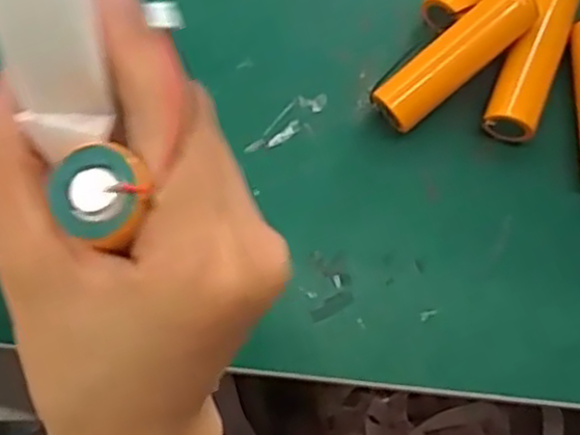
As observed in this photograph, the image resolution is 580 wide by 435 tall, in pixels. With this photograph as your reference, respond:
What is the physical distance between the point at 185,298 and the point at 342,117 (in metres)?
0.192

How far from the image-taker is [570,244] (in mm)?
321

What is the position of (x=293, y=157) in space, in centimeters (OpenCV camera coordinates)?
(0.1, -2.6, 32.3)

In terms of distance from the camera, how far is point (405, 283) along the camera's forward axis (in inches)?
12.24

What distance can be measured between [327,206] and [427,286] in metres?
0.054

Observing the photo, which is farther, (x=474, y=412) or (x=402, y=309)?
(x=474, y=412)

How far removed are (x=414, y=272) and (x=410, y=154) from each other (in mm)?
52

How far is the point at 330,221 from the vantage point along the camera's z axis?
31.5 cm

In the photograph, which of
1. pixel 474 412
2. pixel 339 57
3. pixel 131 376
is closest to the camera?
pixel 131 376

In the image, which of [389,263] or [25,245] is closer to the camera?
[25,245]

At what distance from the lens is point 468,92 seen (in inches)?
13.09

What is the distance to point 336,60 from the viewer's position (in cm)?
33.8

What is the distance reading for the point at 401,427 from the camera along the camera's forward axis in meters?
0.712

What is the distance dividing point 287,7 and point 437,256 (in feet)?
0.437

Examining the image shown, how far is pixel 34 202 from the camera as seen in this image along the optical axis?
16.5 cm

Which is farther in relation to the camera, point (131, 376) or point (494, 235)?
point (494, 235)

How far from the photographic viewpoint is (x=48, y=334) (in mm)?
167

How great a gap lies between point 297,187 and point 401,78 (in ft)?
0.205

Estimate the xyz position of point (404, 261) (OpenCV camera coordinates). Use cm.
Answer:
(4.8, 1.9, 31.3)

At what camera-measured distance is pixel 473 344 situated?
0.306 metres

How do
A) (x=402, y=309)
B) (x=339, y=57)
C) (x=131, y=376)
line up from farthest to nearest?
(x=339, y=57), (x=402, y=309), (x=131, y=376)

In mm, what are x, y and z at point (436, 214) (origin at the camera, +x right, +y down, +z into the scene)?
(62, -1, 320)
